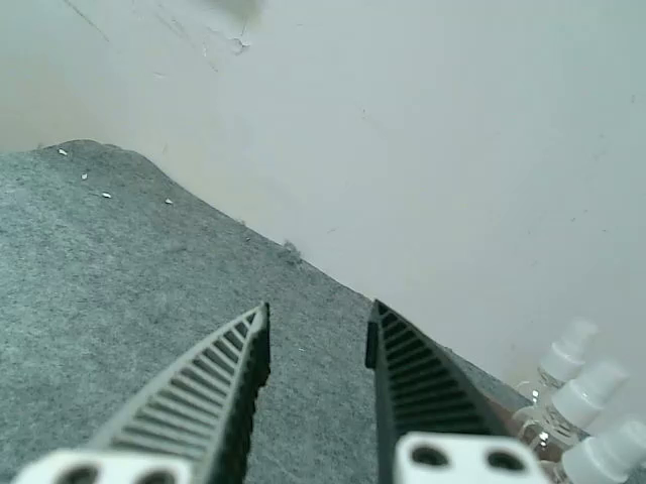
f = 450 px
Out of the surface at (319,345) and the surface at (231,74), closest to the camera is the surface at (319,345).
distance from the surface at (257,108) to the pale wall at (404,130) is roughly 0.17 metres
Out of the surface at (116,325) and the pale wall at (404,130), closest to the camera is the surface at (116,325).
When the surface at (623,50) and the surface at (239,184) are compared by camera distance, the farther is the surface at (239,184).
